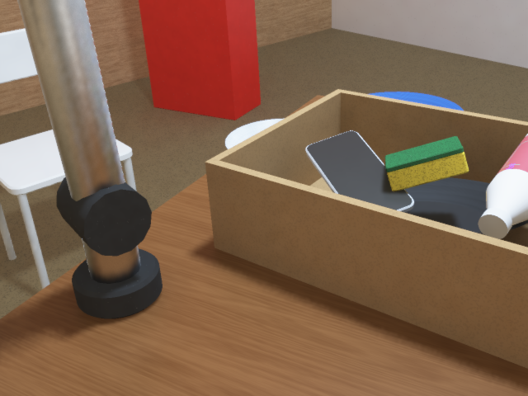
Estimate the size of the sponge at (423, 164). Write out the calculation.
True size ≈ 8.5 cm
Opposite edges: (388, 174), (463, 153)
Size in the image = sqrt((463 - 388)^2 + (174 - 153)^2) = 78 px
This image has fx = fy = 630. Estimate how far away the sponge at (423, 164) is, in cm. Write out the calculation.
Distance = focal length * true size / size in the image = 630 * 8.5 / 78 = 68.7 cm
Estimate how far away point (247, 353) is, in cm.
62.1
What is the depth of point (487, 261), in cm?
56.2
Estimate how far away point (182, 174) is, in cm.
307.4
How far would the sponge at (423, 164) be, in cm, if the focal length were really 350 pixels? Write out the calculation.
Distance = focal length * true size / size in the image = 350 * 8.5 / 78 = 38.1 cm
